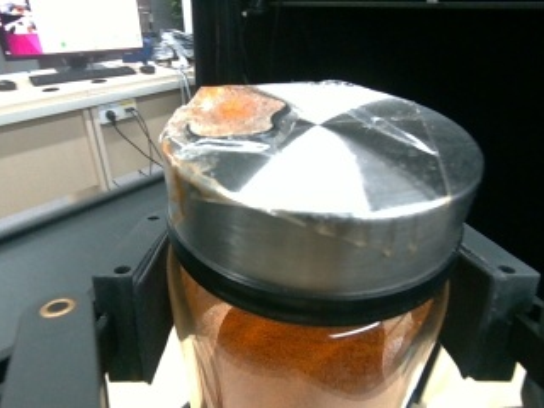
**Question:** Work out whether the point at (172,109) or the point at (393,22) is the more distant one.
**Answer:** Farther: the point at (172,109)

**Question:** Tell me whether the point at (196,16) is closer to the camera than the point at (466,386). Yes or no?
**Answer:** no

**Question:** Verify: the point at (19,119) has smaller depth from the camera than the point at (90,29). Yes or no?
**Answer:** yes

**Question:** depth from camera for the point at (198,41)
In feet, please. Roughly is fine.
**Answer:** Around 4 ft.

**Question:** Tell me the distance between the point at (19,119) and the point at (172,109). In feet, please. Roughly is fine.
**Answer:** 2 ft

